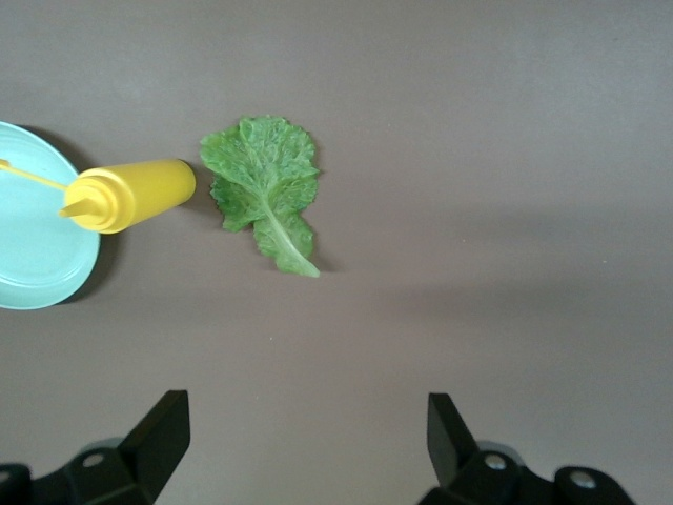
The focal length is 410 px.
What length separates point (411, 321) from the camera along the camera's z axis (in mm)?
464

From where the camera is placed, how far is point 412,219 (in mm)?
433

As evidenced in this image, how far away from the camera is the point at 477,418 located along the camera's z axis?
0.498m

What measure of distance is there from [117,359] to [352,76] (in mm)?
421

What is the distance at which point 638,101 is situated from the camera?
39.6 centimetres

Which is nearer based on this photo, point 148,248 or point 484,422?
point 148,248

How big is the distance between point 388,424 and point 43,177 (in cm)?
47.8

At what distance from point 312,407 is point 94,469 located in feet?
1.379

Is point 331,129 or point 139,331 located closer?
point 331,129

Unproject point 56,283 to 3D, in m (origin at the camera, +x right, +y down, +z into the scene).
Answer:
(-0.313, 0.032, 0.446)

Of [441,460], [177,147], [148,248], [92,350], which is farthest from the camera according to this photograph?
[92,350]

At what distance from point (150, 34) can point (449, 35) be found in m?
0.287

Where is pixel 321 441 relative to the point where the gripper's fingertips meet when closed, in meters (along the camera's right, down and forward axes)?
(-0.012, 0.177, 0.348)

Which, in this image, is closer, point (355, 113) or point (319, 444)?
point (355, 113)

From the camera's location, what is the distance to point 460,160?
0.415 m

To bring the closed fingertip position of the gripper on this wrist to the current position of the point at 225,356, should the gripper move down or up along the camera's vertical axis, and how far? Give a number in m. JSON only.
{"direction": "down", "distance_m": 0.061}

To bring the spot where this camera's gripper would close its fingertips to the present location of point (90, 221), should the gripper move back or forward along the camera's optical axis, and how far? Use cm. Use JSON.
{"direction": "forward", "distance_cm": 12.1}

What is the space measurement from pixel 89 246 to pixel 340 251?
10.59 inches

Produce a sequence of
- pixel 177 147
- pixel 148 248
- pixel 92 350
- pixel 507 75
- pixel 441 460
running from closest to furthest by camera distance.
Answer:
pixel 441 460
pixel 507 75
pixel 177 147
pixel 148 248
pixel 92 350

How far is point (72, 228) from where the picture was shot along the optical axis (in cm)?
43.6

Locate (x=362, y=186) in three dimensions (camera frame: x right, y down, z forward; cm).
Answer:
(2.4, -7.0, 42.5)

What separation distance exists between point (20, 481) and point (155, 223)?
0.374 m

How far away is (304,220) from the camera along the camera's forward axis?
17.17 inches

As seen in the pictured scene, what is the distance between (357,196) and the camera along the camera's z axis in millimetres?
428

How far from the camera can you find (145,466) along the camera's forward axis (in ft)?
0.381

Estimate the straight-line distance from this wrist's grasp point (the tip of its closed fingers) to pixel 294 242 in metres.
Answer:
0.269

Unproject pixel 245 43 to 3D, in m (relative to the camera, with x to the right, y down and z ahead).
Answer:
(-0.090, -0.203, 0.390)
